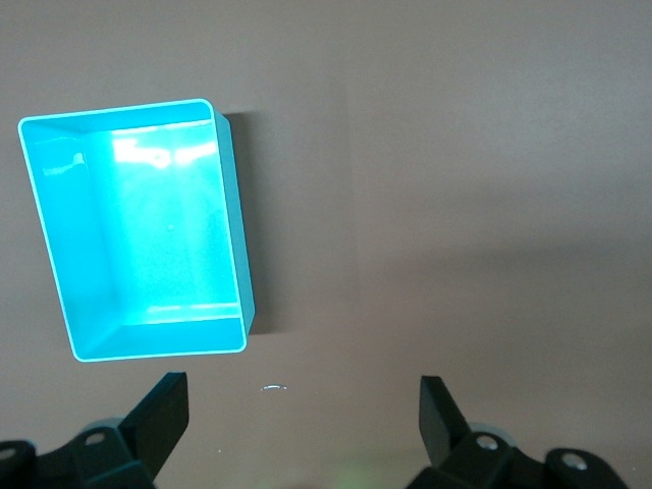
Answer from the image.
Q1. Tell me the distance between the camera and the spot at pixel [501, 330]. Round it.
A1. 62 centimeters.

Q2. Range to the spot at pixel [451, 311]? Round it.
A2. 61 centimeters.

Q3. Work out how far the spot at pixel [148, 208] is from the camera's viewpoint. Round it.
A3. 60 centimeters.

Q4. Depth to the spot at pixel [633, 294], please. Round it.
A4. 60 centimeters.

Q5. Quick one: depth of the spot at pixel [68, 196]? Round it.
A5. 55 centimeters.

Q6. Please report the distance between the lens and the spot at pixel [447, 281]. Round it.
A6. 60 centimeters.

